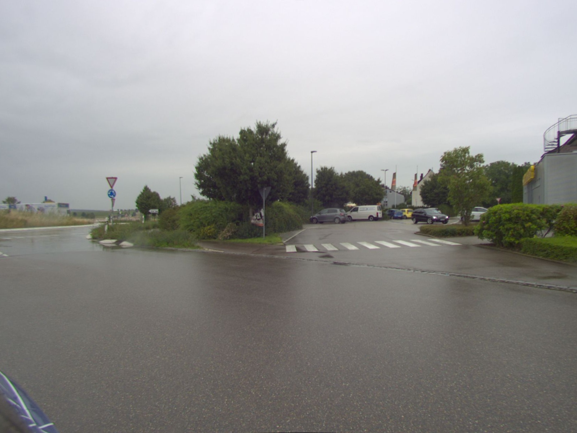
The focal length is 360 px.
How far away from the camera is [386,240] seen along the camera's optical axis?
1657 centimetres

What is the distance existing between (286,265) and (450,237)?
934 cm

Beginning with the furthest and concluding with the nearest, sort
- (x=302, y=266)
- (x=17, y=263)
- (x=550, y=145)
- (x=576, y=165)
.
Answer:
(x=550, y=145)
(x=576, y=165)
(x=17, y=263)
(x=302, y=266)

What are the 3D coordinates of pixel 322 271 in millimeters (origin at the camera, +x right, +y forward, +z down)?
(880, 9159, 1375)

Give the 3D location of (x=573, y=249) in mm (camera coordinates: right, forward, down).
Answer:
(7299, 8944, 818)

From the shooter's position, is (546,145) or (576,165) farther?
(546,145)

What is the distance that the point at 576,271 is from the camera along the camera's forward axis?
8.80 meters

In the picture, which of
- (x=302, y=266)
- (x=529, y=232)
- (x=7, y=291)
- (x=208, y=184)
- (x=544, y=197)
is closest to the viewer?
(x=7, y=291)

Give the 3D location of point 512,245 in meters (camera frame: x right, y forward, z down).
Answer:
(7.63, 11.94, 0.97)

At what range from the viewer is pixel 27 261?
13.3 m

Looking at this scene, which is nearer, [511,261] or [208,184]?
[511,261]

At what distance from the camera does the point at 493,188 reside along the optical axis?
1708 centimetres

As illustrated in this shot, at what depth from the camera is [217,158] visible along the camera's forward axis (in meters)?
20.9

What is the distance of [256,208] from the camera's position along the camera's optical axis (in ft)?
75.8

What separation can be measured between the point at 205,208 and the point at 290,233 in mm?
5648

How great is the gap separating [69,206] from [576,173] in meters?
67.7

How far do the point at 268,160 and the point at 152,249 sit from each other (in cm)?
718

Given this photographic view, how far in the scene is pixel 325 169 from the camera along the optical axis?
151 feet

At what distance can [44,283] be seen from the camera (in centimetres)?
843

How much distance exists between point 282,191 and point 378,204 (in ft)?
111

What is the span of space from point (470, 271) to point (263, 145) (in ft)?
47.1

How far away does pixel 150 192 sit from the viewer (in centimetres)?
7214

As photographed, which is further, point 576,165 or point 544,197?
point 544,197
